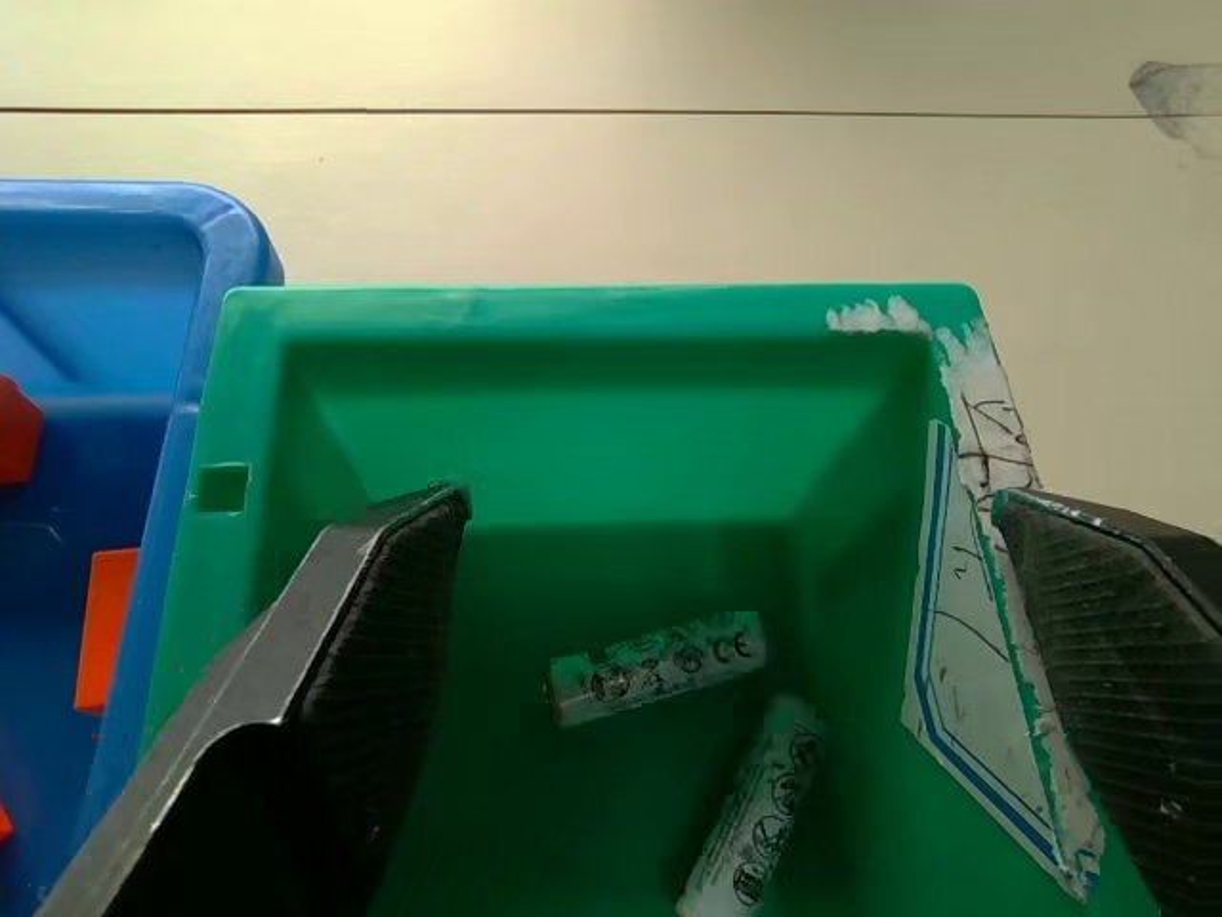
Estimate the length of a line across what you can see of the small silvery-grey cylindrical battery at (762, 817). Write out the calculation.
Real size ~ 1.3 cm
Edges: (726, 801), (789, 830)
Size in pixels = sqrt((789 - 726)**2 + (830 - 801)**2) = 69 px
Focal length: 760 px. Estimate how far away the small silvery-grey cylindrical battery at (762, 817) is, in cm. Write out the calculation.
Depth = focal length * real size / size in pixels = 760 * 1.3 / 69 = 14.3 cm
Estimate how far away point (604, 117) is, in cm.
24.3
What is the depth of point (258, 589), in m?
0.100
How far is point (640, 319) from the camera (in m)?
0.115
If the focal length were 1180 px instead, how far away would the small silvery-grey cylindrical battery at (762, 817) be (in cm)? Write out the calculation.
Depth = focal length * real size / size in pixels = 1180 * 1.3 / 69 = 22.2 cm
